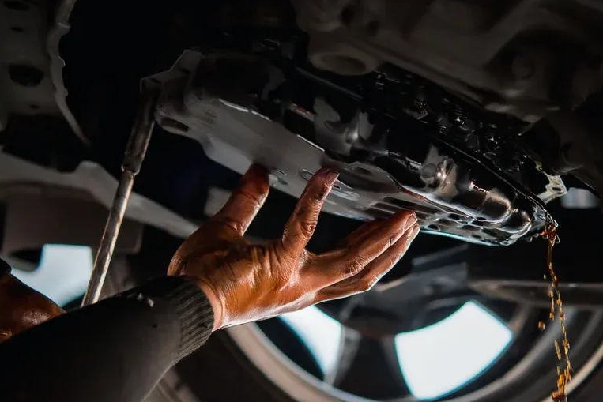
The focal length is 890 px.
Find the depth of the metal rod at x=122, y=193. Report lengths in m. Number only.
0.813
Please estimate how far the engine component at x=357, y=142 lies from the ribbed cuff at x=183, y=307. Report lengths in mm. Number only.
195
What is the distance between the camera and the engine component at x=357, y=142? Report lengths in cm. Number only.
72.4
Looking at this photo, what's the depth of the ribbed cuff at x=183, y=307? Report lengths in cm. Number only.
71.3
